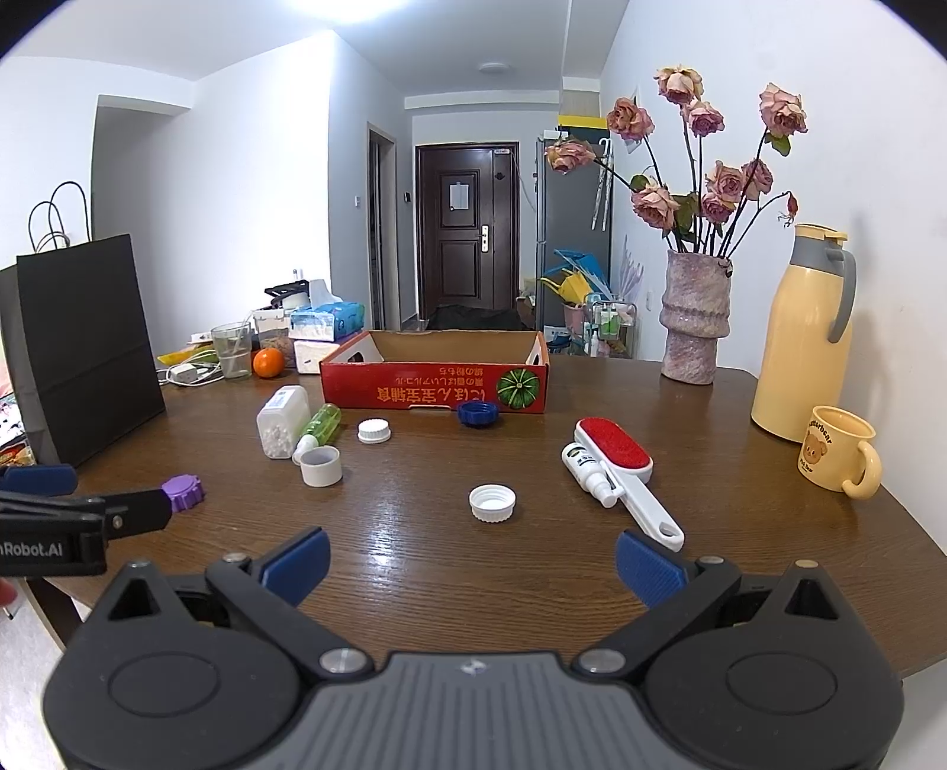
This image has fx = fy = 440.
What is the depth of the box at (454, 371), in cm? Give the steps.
True size ≈ 32.1 cm
Opposite edges: (321, 370), (547, 372)
Apparent size = √((547 - 321)² + (372 - 370)²) = 226 px
Distance from the camera = focal length × true size / apparent size = 440 × 32.1 / 226 = 62.5 cm
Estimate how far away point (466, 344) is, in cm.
80.1
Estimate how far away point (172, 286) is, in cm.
298.1
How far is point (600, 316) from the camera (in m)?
2.112
